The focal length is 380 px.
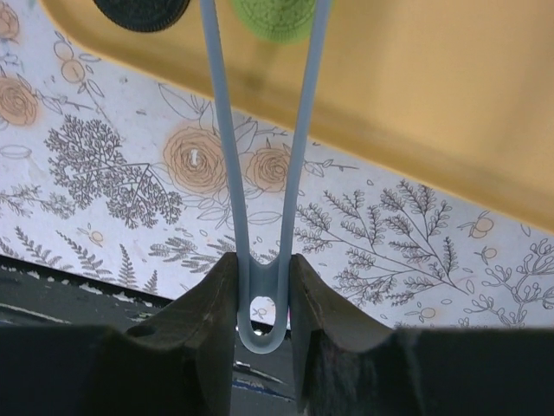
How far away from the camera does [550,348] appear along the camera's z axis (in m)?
0.033

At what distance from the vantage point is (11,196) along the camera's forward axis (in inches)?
9.02

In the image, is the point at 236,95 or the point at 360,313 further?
the point at 236,95

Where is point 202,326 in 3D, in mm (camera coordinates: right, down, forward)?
(-15, 23, 73)

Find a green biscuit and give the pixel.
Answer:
[277,11]

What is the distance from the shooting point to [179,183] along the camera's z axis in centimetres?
21.4

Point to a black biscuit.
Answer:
(141,9)

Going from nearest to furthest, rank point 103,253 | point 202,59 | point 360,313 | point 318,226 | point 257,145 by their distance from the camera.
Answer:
point 360,313, point 202,59, point 257,145, point 318,226, point 103,253

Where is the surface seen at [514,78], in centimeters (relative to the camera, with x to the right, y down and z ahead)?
(10.6, -5.8, 17.0)

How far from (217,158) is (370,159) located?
81mm

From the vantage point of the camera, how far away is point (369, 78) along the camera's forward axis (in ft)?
0.575

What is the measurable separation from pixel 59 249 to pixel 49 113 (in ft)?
0.309

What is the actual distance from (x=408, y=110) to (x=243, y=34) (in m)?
0.085

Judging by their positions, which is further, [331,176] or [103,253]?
[103,253]

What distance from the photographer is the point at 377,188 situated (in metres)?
0.205

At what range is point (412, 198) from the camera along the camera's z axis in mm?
206

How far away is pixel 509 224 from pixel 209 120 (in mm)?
172

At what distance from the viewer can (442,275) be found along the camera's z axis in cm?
22.8

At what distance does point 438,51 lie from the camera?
16.7 cm
